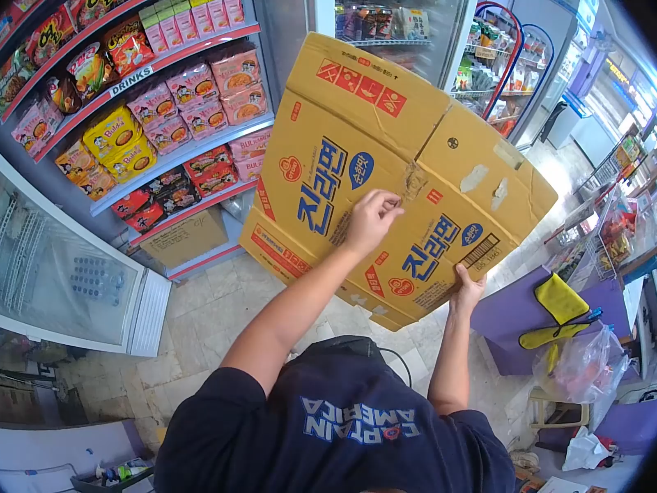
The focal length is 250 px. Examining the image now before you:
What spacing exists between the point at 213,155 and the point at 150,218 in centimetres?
45.4

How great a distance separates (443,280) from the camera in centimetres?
53.8

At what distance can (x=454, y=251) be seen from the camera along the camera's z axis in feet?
1.581

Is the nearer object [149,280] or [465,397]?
[465,397]

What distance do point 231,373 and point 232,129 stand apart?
2.914 ft

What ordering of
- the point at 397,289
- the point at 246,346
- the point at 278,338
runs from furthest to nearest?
the point at 397,289 > the point at 278,338 > the point at 246,346

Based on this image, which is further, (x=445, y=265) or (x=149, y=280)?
(x=149, y=280)

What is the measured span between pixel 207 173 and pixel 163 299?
0.926m

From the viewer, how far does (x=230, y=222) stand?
1.537m

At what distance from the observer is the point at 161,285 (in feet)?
4.386

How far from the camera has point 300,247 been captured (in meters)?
0.667

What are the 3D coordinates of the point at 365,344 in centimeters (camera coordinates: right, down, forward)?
(9.4, 24.3, 59.5)

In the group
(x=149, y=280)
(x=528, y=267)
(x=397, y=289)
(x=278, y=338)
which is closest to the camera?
(x=278, y=338)

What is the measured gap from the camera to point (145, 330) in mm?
1158

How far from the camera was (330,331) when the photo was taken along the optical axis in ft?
4.675

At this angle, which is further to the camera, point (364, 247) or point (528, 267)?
point (528, 267)

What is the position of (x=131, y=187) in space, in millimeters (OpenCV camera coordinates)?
(-784, -244, 769)

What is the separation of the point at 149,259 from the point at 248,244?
51.47 inches

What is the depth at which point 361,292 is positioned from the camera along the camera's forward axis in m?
0.696

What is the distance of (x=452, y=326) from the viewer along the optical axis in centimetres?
48.0

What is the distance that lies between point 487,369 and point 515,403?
1.455ft

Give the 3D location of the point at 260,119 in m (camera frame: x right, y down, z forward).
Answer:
(-0.260, -0.499, 0.879)

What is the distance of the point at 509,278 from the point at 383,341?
1221mm
